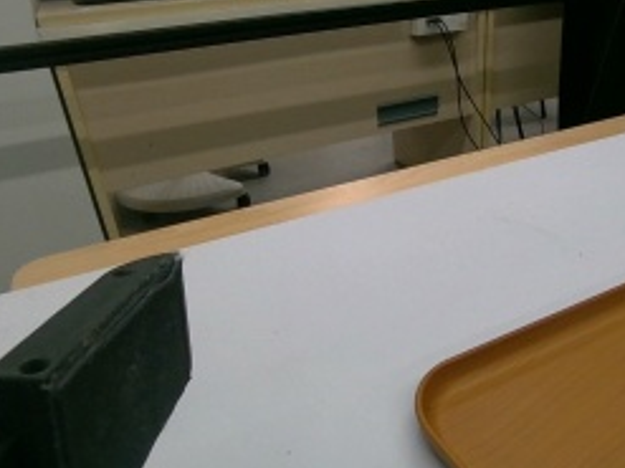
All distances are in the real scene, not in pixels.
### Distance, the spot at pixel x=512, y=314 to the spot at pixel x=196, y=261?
That's roughly 223 mm.

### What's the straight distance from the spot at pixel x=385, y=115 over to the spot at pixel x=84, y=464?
It comes to 1565 mm.

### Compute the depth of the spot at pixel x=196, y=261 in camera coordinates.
I'd say 405 mm.

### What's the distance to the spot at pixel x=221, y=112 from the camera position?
Close to 1405 mm.

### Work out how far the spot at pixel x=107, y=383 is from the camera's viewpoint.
Maybe 72 mm.

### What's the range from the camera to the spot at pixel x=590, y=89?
The camera is 1403 mm from the spot at pixel x=590, y=89.

